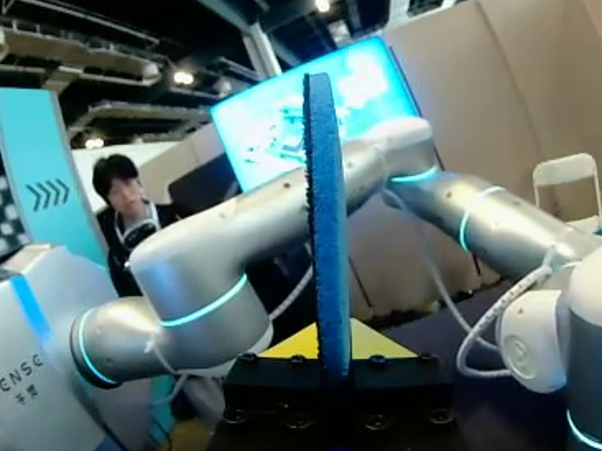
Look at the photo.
Which is nearest the camera out of the spot at [89, 111] and the spot at [489, 366]?
a) the spot at [89, 111]
b) the spot at [489, 366]
Answer: b
The spot at [278, 88] — depth?
a) 1.78 m
b) 4.04 m
c) 2.68 m
d) 6.08 m
Answer: a
What depth does the camera see the spot at [148, 60] at?
a) 2.61 m
b) 4.86 m
c) 1.41 m
Answer: b
The spot at [481, 155] or the spot at [430, 300]: which one is farther away from the camera?
a) the spot at [481, 155]
b) the spot at [430, 300]
Answer: b
Is the gap between the camera and the spot at [140, 96] smaller than 10 m?
a) No
b) Yes
Answer: b
